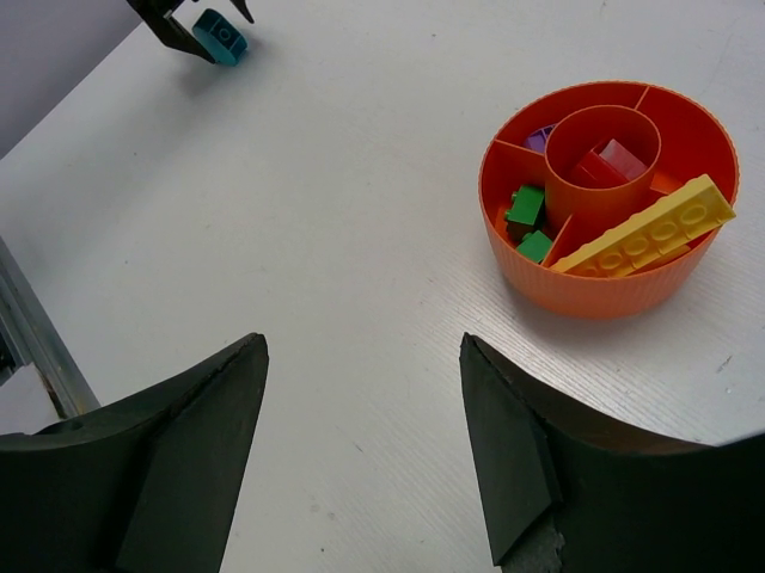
Is the end effector's horizontal position to the right of the round orange plastic bowl @ (697, 148)?
a: Yes b: No
b: No
Which way — right or left — should the gripper move to back off from the yellow lego brick @ (697, 208)?
a: left b: right
a: left
Would a 150 mm advance along the gripper axis move the fingertips beyond the level of the yellow lego brick @ (697, 208)?
a: Yes b: No
a: Yes
